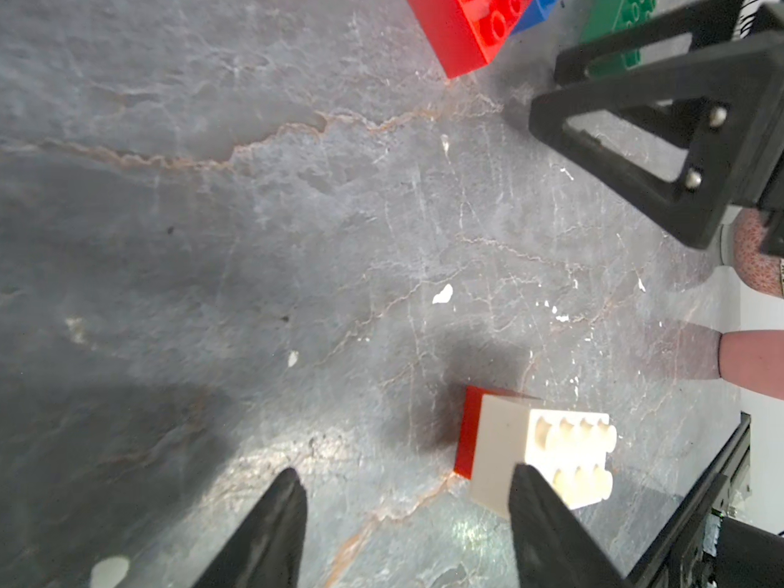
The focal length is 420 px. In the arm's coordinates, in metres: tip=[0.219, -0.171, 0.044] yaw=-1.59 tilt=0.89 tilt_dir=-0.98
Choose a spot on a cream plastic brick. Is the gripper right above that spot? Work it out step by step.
Cream plastic brick: pixel (562, 442)
Where the gripper would land: (316, 430)
Offset right in the picture ≈ 0.068 m
Offset up in the picture ≈ -0.013 m
Picture right, in the arm's axes = (cos(yaw), sin(yaw)) = (cos(-1.59), sin(-1.59)) = (-0.019, -1.000)
Picture up, in the arm's axes = (-sin(yaw), cos(yaw)) = (1.000, -0.019)
Move = offset right * picture right + offset up * picture up = 0.068 * (-0.019, -1.000) + (-0.013) * (1.000, -0.019) = (-0.014, -0.068) m
Target = tip + move = (0.219, -0.171) + (-0.014, -0.068) = (0.205, -0.239) m
Length of the move = sqrt((-0.014)^2 + (-0.068)^2) = 0.069 m
Lined up (within 0.02 m)? 0.069 >= 0.02, so no
